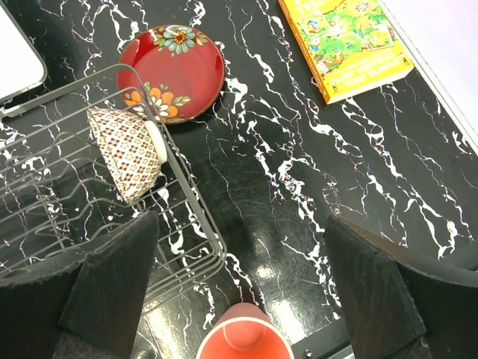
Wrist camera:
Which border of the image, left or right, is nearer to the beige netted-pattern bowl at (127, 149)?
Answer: left
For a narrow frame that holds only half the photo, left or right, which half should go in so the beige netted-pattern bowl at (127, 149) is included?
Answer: left
